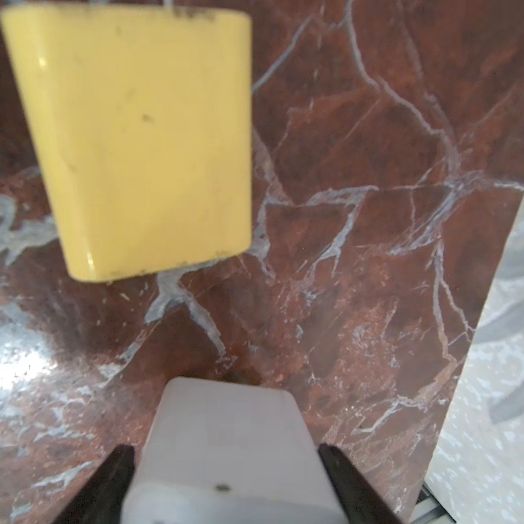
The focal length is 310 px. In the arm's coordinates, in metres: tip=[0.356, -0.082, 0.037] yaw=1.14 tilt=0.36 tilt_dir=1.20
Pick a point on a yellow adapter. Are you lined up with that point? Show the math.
Yellow adapter: at (136, 145)
Spot straight below the gripper: (198, 384)
Gap right in the picture: about -0.017 m
Gap up in the picture: about 0.083 m
Picture right, in the arm's axes = (cos(yaw), sin(yaw)) = (cos(1.14), sin(1.14)) = (0.418, 0.909)
Picture up, in the arm's axes = (-sin(yaw), cos(yaw)) = (-0.909, 0.418)
Move = gap right * picture right + gap up * picture up = -0.017 * (0.418, 0.909) + 0.083 * (-0.909, 0.418) = (-0.083, 0.019) m
Target = tip + move = (0.356, -0.082) + (-0.083, 0.019) = (0.273, -0.063) m
Length of the move = sqrt((-0.083)^2 + 0.019^2) = 0.085 m
Lined up (within 0.02 m)? 0.085 >= 0.02, so no
